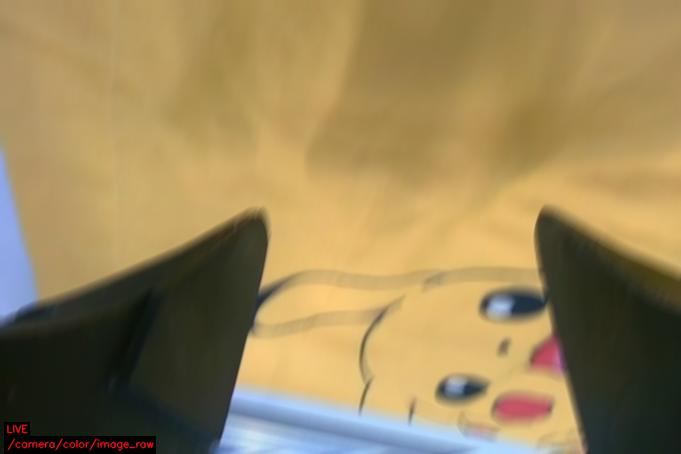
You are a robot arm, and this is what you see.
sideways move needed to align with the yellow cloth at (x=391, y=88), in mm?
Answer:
3 to the left
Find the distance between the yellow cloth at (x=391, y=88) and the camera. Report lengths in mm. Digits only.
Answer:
144
